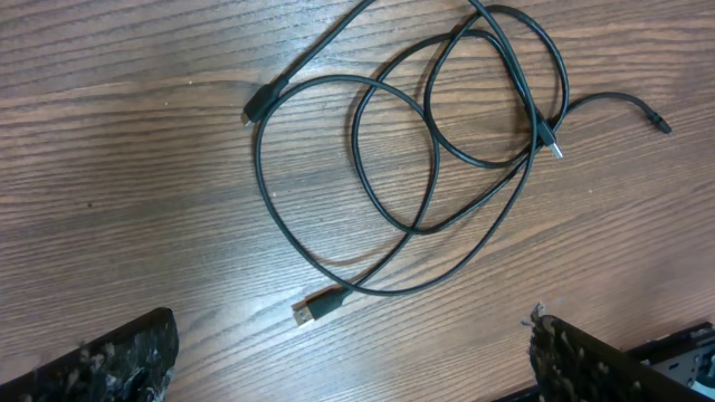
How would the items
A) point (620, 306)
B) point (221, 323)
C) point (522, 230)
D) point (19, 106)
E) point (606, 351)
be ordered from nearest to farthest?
1. point (606, 351)
2. point (19, 106)
3. point (221, 323)
4. point (522, 230)
5. point (620, 306)

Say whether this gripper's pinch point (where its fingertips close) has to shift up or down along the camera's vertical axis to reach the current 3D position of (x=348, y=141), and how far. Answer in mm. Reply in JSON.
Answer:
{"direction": "up", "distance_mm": 77}

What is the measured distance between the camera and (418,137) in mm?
271

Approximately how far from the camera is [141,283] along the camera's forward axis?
0.251 metres

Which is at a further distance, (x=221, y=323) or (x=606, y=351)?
(x=221, y=323)

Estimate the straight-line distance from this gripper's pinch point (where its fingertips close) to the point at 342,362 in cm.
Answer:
25.3

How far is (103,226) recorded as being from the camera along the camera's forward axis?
232 mm

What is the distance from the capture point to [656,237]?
1.260ft

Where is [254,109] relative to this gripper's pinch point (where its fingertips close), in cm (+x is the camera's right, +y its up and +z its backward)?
(-6.5, 9.2, -13.4)

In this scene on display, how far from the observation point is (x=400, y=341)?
33.3 centimetres

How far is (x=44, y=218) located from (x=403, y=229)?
238 millimetres

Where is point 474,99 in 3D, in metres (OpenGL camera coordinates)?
(0.087, 0.077, -0.273)

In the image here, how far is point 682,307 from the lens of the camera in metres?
0.441

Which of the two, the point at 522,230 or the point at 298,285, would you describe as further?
the point at 522,230

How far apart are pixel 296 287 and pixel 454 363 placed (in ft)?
0.622

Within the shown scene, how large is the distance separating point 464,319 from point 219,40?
1.010 ft

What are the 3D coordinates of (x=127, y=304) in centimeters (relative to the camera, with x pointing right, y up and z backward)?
(-16.2, -7.2, -25.3)

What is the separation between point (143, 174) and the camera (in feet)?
0.748

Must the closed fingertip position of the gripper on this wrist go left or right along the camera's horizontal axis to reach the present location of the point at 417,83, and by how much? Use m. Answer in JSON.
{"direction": "right", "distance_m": 0.043}

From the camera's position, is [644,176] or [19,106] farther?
[644,176]

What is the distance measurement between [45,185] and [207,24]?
0.137m

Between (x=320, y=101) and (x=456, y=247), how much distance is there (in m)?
0.170

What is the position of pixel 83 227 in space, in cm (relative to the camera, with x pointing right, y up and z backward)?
(-17.5, -1.6, -22.8)

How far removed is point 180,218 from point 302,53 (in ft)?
0.445

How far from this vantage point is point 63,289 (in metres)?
0.238

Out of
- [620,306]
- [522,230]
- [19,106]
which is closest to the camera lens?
[19,106]

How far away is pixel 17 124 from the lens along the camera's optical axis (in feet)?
0.663
